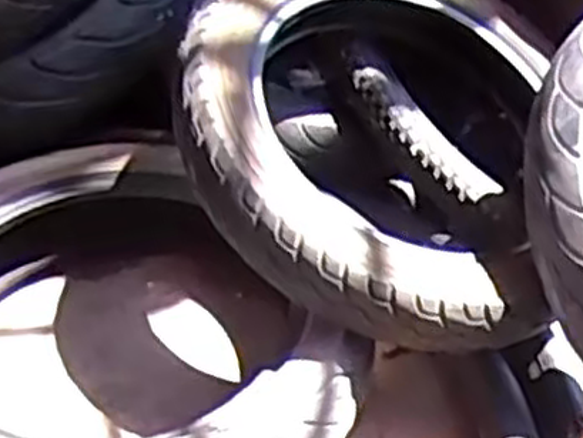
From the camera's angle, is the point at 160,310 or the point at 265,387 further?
the point at 160,310

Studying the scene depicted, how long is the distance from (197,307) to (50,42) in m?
0.234

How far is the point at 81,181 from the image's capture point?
2.692 feet

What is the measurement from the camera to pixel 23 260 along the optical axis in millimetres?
827

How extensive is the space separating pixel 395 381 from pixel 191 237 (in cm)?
22.0

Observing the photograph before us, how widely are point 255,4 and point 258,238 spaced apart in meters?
0.199

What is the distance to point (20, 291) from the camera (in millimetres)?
836

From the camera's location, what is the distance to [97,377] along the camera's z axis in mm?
765

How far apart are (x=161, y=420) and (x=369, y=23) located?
14.60 inches

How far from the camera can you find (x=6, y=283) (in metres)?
0.831

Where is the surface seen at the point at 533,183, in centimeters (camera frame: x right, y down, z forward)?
(16.5, -2.4, 66.7)

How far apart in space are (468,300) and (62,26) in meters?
0.373

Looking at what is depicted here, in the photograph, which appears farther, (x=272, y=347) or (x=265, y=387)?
(x=272, y=347)

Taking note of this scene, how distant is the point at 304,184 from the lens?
2.242 feet

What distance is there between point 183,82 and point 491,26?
0.295m

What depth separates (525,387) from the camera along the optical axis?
0.731 meters

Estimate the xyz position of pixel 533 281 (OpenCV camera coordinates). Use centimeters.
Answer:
(16.9, 4.4, 68.2)

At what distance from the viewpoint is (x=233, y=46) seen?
0.731 m

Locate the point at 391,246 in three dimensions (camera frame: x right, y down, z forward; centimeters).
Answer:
(6.8, 1.8, 66.7)

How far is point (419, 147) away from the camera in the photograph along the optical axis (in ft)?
2.738
